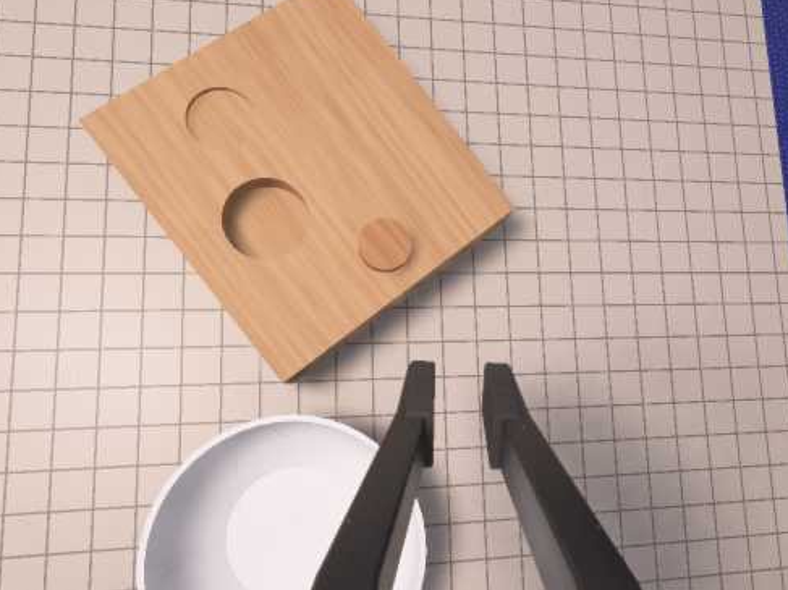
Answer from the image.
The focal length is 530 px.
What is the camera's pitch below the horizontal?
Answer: About 79 degrees
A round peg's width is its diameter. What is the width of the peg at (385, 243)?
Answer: About 26 millimetres
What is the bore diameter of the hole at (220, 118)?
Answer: About 33 millimetres
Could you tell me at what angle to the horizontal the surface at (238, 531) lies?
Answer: About 0 degrees
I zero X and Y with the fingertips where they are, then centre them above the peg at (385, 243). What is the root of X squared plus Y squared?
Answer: About 72 millimetres
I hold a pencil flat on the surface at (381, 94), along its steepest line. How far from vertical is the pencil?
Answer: About 90 degrees
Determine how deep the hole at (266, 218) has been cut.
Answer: About 12 millimetres
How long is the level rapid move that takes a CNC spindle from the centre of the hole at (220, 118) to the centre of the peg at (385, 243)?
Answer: About 102 millimetres
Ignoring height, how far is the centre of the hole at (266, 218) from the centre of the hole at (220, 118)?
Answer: About 55 millimetres
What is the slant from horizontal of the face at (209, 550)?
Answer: About 35 degrees
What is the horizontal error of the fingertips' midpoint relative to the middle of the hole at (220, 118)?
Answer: About 166 millimetres
